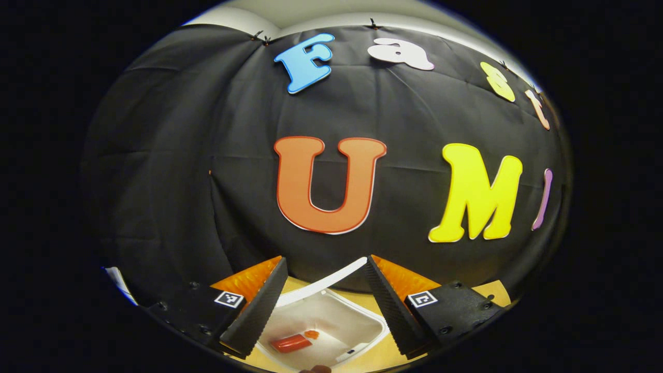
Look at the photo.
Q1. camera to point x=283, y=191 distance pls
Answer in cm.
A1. I'd estimate 44.5cm.

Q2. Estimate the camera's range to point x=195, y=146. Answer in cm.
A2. Approximately 39.0cm.

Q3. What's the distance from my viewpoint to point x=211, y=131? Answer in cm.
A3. Depth: 43.3cm.

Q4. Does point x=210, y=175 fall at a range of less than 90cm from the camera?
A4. Yep.

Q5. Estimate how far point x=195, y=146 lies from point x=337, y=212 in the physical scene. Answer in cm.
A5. Just about 51.6cm.

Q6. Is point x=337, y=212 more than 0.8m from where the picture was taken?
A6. Nope.

